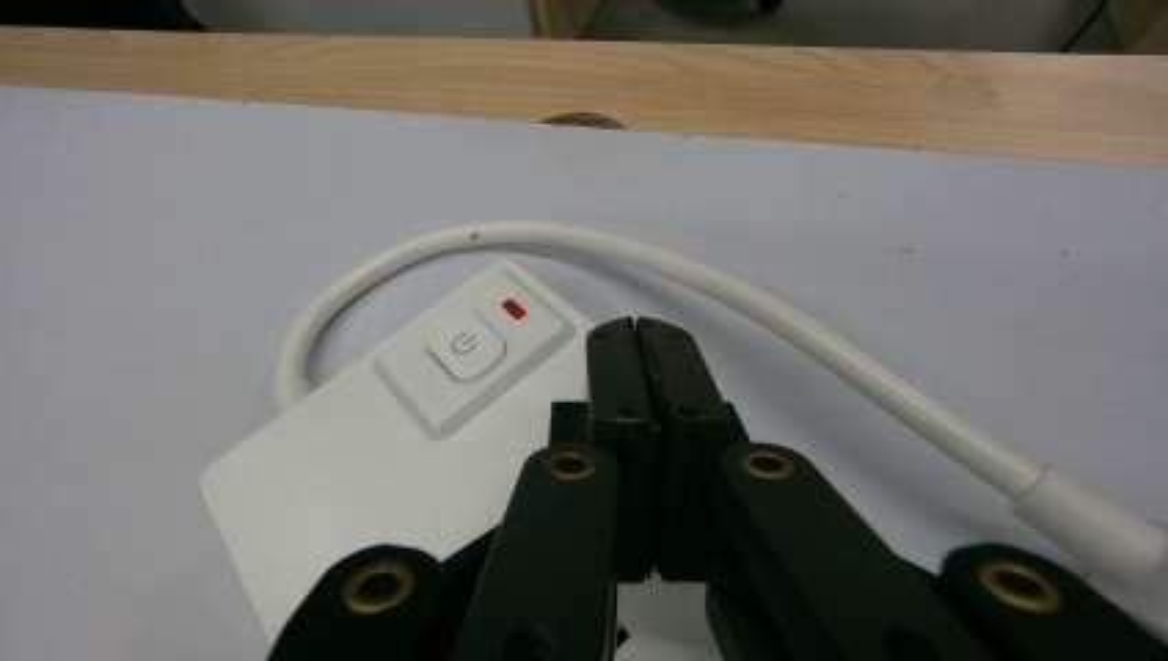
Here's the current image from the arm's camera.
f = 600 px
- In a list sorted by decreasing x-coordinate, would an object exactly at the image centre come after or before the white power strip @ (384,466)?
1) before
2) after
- 1
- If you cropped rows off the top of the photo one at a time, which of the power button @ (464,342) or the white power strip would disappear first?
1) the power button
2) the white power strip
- 1
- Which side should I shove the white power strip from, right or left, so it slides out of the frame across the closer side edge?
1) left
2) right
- 2
